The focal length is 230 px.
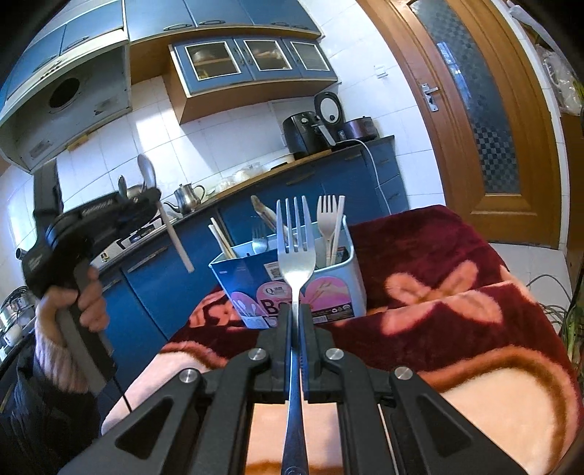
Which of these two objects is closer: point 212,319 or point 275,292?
point 275,292

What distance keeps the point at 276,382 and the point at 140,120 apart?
1.414 m

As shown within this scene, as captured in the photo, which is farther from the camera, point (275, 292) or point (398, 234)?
point (398, 234)

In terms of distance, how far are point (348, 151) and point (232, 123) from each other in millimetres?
733

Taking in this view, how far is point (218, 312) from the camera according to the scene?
0.420 m

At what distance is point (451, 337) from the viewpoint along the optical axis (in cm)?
16.4

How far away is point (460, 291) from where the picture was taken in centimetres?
22.7

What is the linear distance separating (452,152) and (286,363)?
4.774 ft

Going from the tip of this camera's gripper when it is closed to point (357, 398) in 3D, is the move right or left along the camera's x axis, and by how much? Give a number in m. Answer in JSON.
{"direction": "right", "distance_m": 0.018}

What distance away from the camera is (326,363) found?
2.96 inches

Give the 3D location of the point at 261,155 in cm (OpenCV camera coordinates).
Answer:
(-19.8, -62.1, 131.9)

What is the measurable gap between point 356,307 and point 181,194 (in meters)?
1.036

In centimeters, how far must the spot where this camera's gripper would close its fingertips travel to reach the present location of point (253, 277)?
14.4

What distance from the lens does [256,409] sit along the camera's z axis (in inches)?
7.23

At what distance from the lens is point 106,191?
832 millimetres

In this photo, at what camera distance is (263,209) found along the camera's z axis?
0.866 ft

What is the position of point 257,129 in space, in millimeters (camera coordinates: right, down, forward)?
(-228, -801, 1282)

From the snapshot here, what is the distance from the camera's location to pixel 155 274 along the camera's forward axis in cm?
61.3

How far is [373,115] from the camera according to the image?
4.139ft

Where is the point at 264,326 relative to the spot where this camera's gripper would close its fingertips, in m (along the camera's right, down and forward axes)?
(-0.041, 0.069, 0.182)

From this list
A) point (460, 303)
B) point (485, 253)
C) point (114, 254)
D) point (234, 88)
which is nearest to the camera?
point (460, 303)

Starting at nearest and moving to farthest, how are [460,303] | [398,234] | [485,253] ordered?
[460,303]
[485,253]
[398,234]

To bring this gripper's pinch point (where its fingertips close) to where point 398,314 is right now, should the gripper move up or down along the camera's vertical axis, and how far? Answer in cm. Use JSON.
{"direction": "down", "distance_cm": 3.2}

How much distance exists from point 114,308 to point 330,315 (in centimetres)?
67.8

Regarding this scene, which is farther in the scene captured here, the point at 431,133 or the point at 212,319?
the point at 431,133

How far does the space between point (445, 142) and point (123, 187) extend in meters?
1.547

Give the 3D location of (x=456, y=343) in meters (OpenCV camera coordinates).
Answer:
(0.152, 0.084, 0.155)
